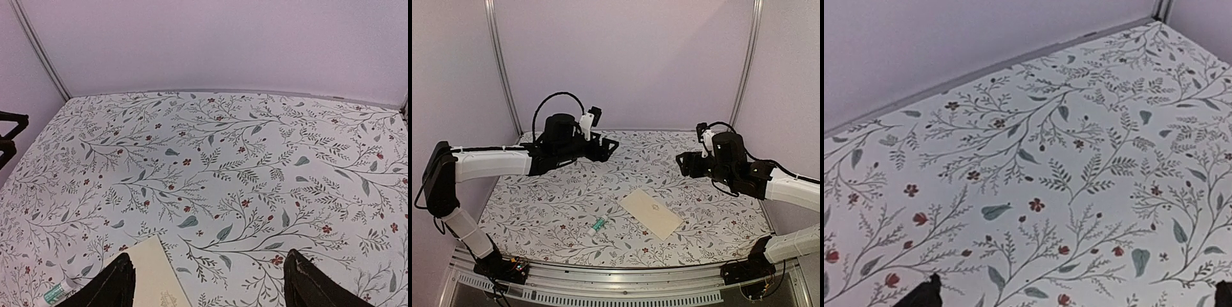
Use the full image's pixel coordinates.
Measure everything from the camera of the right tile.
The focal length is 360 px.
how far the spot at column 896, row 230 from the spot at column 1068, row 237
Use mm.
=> Around 180 millimeters
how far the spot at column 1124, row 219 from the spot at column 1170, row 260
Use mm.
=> Around 68 millimeters
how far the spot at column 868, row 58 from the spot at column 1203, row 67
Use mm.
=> Around 559 millimeters
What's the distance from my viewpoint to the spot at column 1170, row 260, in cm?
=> Around 34.3 centimeters
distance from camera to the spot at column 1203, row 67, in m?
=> Around 0.590 meters
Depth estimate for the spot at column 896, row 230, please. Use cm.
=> Around 35.9 centimeters
